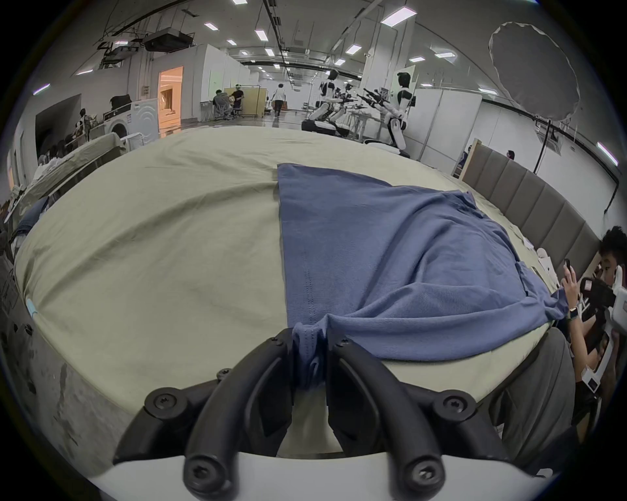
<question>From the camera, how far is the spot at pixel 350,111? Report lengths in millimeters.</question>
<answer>3661mm</answer>
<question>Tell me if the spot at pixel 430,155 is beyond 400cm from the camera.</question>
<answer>Nope</answer>
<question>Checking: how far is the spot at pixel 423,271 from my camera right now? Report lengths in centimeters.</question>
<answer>18.1cm</answer>
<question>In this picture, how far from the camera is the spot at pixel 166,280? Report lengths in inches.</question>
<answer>4.7in</answer>
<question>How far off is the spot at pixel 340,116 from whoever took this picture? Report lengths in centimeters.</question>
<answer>409.2cm</answer>
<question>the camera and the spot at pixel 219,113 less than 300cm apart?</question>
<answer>Nope</answer>
